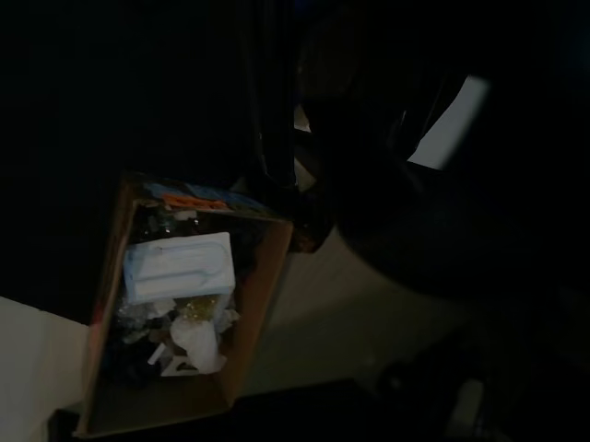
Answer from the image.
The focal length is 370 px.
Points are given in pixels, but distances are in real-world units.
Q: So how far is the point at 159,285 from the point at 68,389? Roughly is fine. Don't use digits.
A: three hundred thirty-five millimetres
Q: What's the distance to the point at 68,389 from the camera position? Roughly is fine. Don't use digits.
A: six hundred ninety-five millimetres
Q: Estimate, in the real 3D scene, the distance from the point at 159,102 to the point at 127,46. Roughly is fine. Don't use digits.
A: ninety millimetres
